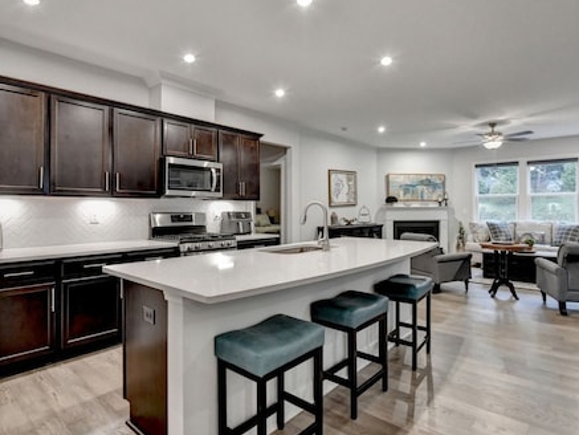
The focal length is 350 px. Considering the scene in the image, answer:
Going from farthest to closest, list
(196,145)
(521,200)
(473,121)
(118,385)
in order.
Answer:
(521,200)
(473,121)
(196,145)
(118,385)

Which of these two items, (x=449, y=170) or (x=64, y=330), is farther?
(x=449, y=170)

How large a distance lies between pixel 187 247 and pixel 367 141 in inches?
207

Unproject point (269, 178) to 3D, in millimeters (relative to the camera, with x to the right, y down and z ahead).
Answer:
(-501, -1008, 9100)

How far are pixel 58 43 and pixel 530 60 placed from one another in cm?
448

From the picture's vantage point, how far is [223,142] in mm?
4564

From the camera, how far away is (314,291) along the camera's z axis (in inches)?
95.3

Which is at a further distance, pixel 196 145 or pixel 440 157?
pixel 440 157

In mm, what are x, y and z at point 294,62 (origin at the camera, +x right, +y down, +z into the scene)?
(58, -1584, 3607)

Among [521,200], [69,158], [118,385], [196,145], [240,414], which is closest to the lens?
[240,414]

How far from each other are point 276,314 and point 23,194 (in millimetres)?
2455

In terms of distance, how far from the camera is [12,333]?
9.11 ft

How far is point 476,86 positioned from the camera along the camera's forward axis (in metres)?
4.24

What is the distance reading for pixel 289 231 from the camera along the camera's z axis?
19.9 ft

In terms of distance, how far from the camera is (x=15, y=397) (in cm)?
252

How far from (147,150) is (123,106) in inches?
19.0

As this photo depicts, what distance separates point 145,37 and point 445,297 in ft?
16.1

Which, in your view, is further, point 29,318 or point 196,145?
point 196,145

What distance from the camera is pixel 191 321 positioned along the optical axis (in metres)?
1.68

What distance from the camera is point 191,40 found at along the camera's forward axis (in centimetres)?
313

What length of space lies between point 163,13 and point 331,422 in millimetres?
3110

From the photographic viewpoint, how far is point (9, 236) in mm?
3226

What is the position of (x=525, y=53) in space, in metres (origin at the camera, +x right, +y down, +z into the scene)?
(2.26, -1.57, 3.32)
